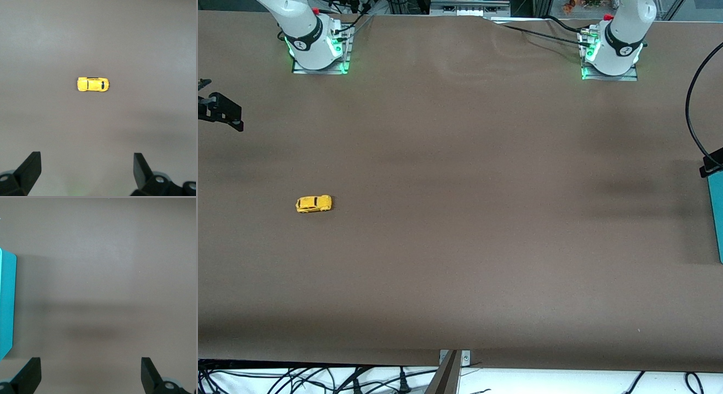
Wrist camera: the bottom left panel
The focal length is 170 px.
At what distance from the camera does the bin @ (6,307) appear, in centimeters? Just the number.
47.3
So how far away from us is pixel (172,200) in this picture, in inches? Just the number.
19.0
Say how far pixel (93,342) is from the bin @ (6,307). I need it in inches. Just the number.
10.9
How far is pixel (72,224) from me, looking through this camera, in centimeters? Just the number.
48.7
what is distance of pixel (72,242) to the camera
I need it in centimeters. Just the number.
49.5
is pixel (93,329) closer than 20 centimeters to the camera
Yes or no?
no
